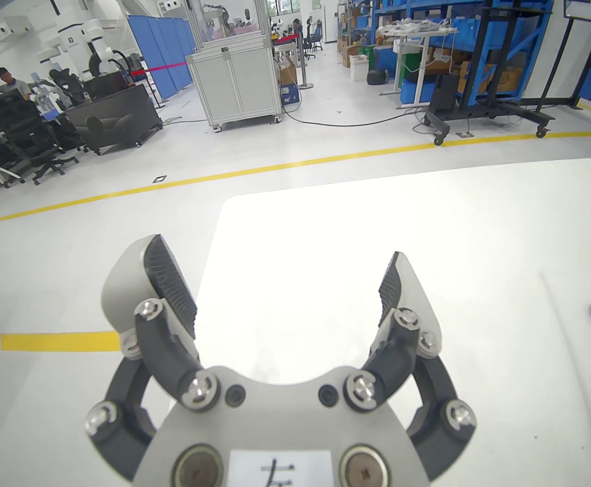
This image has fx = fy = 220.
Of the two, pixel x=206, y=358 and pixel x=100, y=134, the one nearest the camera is pixel x=206, y=358.
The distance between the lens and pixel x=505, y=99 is 2.11 metres.
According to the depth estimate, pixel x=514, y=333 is 0.22 metres from the camera.
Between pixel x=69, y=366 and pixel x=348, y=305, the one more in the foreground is pixel x=348, y=305.
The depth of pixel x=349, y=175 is 1.78 metres.
